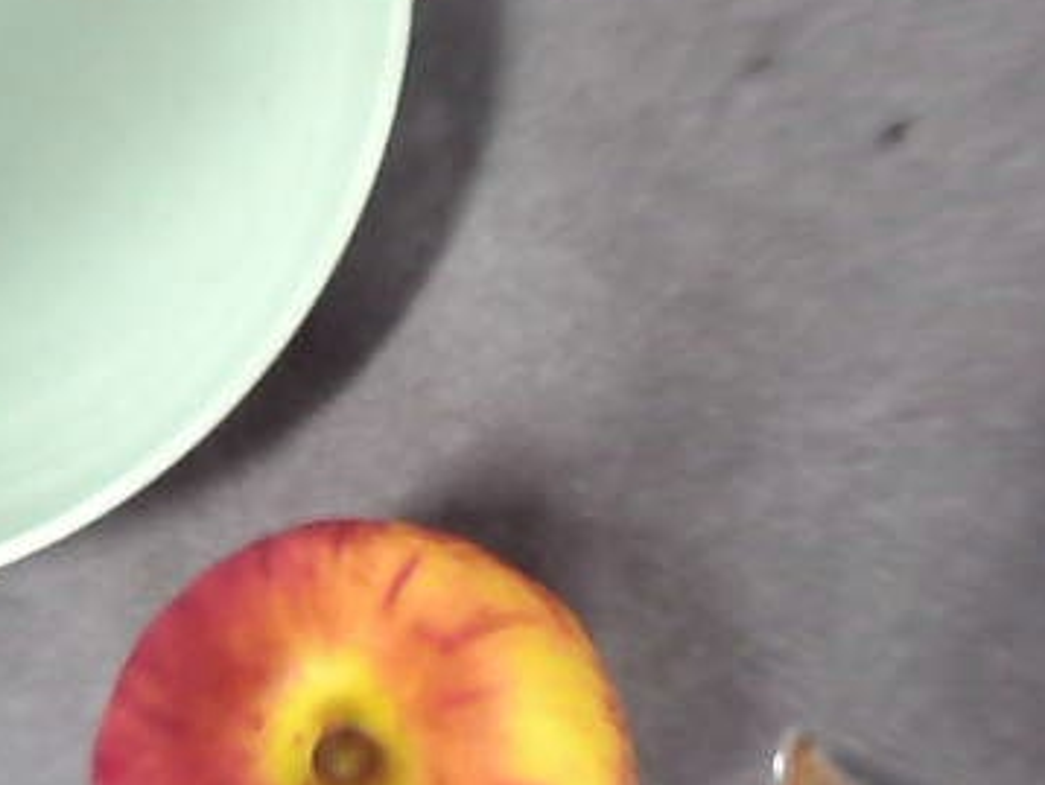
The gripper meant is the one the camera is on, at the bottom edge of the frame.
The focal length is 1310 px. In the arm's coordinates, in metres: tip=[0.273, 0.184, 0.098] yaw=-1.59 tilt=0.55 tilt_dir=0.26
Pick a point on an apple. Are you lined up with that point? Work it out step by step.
Apple: pixel (366, 780)
Where the gripper would land: (370, 758)
Error right in the picture ≈ -0.001 m
Error up in the picture ≈ -0.003 m
Picture right, in the arm's axes = (cos(yaw), sin(yaw)) = (cos(-1.59), sin(-1.59)) = (-0.019, -1.000)
Picture up, in the arm's axes = (-sin(yaw), cos(yaw)) = (1.000, -0.019)
Move = error right × picture right + error up × picture up = -0.001 × (-0.019, -1.000) + (-0.003) × (1.000, -0.019) = (-0.003, 0.001) m
Target = tip + move = (0.273, 0.184) + (-0.003, 0.001) = (0.270, 0.185) m
Distance to move = √((-0.003)² + 0.001²) = 0.003 m
Lined up (within 0.02 m)? 0.003 < 0.02, so yes
